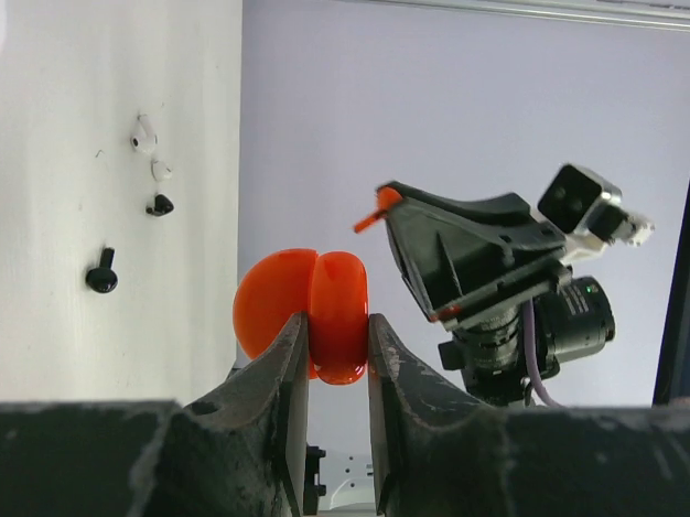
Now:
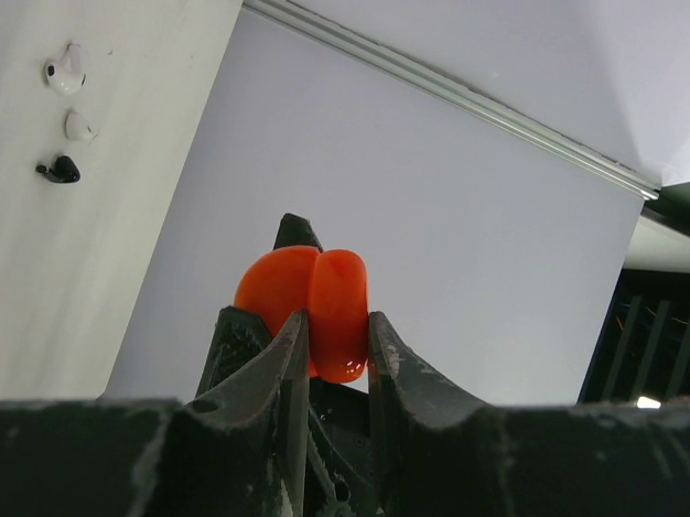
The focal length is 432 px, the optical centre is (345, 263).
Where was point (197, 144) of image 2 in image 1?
[247, 135]
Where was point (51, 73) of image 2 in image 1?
[136, 144]
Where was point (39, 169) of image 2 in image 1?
[148, 211]
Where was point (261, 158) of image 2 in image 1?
[304, 128]
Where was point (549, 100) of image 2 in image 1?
out of view
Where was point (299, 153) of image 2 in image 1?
[336, 112]
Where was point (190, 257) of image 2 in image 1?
[270, 234]
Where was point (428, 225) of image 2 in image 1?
[477, 141]
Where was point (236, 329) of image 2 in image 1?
moved
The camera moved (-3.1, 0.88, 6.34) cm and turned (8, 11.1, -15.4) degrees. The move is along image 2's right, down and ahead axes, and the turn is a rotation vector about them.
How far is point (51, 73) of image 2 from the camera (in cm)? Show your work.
In image 1: (136, 144)
Lens distortion: small
With the camera's turn undone = (136, 144) rotated by (-8, -11.1, 15.4) degrees = (69, 131)
Disparity in y = 131 - 73 = 58 px
Pixels from centre = 131 - 263 = -132 px
Depth = (focal length · move down - pixels from centre · move ahead) / disparity = (432 · 0.88 - (-132) · 6.34) / 58 = (380.16 - (-836.88)) / 58 = 1217.04 / 58 = 21.0 cm
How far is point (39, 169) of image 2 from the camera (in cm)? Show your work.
In image 1: (148, 211)
Lens distortion: small
With the camera's turn undone = (148, 211) rotated by (-8, -11.1, 15.4) degrees = (57, 201)
Disparity in y = 201 - 169 = 32 px
Pixels from centre = 201 - 263 = -62 px
Depth = (focal length · move down - pixels from centre · move ahead) / disparity = (432 · 0.88 - (-62) · 6.34) / 32 = (380.16 - (-393.08)) / 32 = 773.24 / 32 = 24.2 cm
